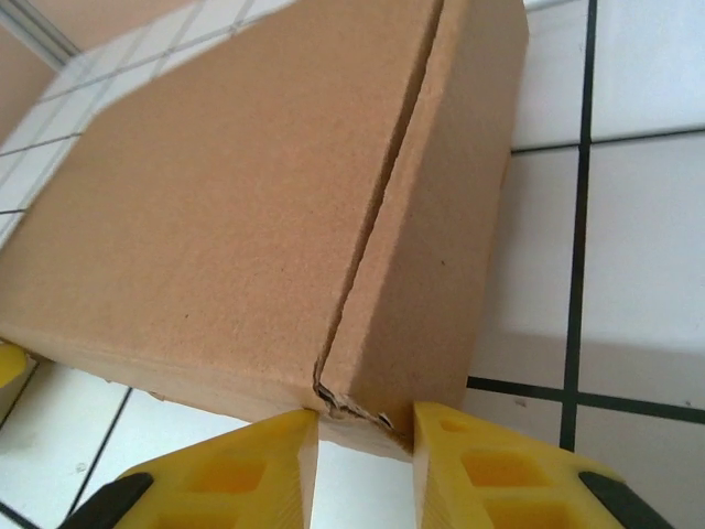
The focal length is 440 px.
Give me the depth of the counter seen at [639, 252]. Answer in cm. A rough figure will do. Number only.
14
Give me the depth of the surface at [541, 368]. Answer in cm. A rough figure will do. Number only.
14
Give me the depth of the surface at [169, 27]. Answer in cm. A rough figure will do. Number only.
51
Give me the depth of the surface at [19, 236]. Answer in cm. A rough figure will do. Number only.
26
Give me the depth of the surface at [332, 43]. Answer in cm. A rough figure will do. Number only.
15
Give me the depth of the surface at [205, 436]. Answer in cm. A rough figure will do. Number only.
18
